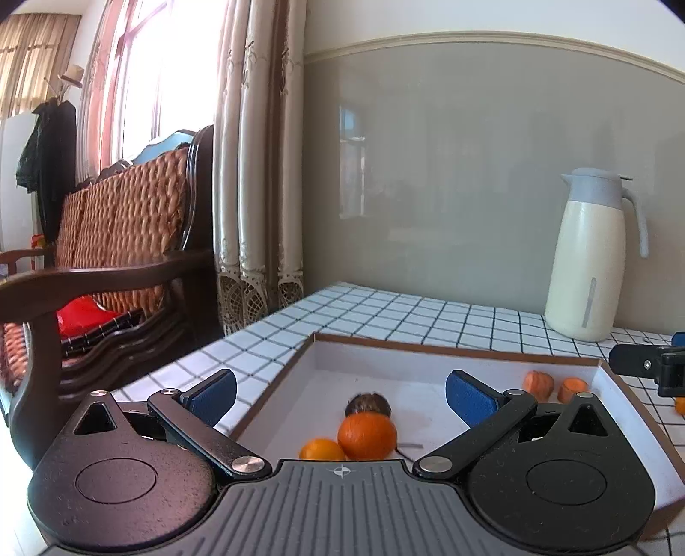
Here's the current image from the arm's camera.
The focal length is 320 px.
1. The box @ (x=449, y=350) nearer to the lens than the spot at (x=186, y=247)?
Yes.
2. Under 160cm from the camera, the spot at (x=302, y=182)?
Yes.
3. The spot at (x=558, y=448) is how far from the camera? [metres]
0.058m.
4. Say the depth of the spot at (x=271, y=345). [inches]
16.1in.
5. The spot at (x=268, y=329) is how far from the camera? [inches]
17.9in.
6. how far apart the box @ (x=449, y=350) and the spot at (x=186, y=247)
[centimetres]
65.7cm.
